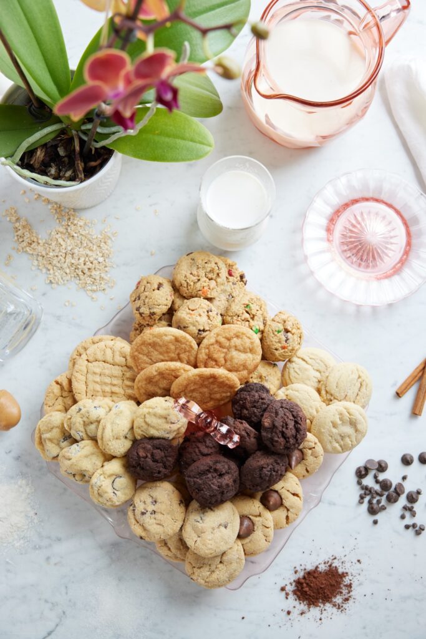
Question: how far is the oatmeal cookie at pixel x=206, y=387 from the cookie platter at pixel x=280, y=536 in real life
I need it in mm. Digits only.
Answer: 185

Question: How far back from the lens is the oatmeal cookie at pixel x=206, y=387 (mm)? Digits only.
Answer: 848

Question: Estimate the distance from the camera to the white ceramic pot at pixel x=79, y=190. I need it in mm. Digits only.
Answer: 877

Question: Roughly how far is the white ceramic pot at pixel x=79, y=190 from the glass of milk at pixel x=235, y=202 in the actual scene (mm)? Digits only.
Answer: 166

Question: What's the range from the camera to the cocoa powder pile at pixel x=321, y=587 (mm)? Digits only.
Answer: 960

